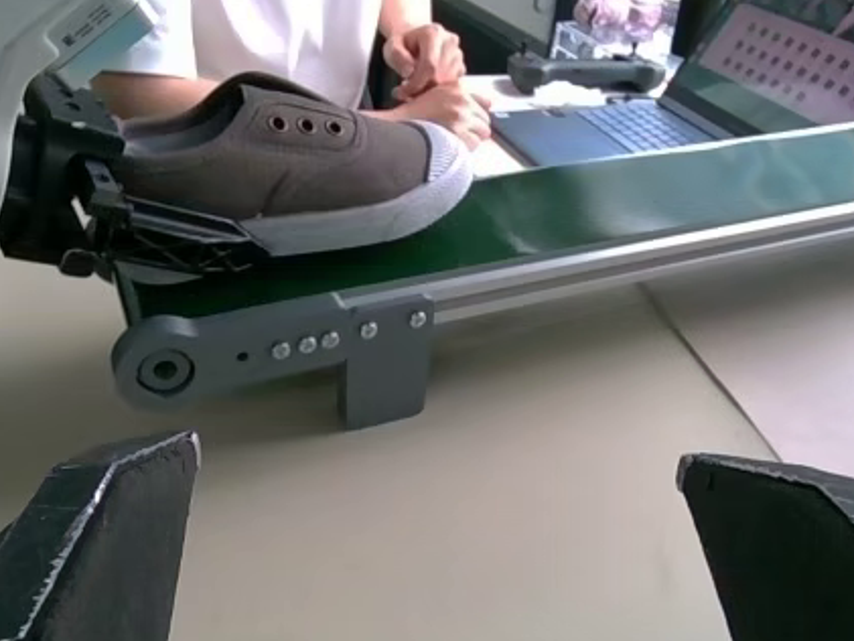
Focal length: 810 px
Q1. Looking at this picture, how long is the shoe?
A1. 135 mm.

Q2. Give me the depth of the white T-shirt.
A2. 788 mm.

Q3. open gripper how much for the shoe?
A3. 64 mm.

